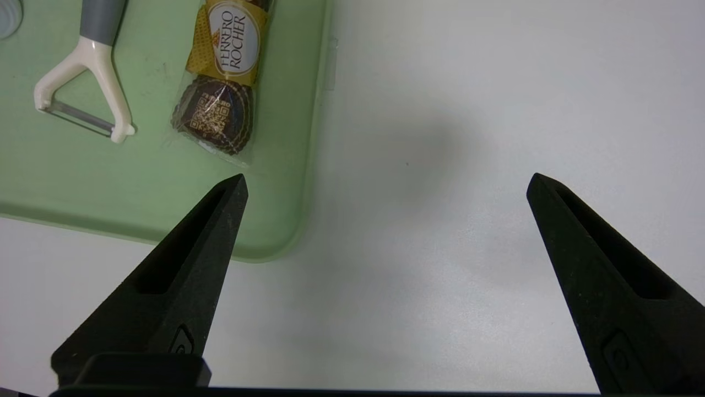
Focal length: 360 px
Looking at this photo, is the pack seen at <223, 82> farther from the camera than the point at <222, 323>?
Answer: no
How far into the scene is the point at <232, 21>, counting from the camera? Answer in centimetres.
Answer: approx. 19 centimetres
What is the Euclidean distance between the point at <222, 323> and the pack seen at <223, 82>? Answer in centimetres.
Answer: approx. 16 centimetres
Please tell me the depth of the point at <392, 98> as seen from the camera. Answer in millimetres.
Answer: approx. 214 millimetres
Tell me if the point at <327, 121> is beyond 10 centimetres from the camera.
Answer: yes
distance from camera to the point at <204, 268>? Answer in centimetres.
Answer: approx. 8 centimetres
